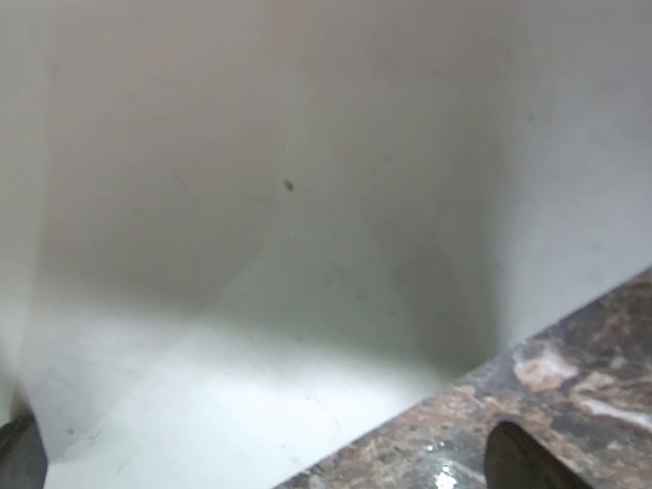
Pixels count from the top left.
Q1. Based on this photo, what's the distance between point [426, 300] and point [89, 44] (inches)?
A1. Point [89, 44] lies at a distance from point [426, 300] of about 2.7 inches.

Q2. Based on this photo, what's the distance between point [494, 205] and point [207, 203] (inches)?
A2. Point [207, 203] lies at a distance from point [494, 205] of about 1.8 inches.

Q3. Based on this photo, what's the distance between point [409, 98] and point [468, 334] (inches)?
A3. Point [468, 334] lies at a distance from point [409, 98] of about 1.8 inches.

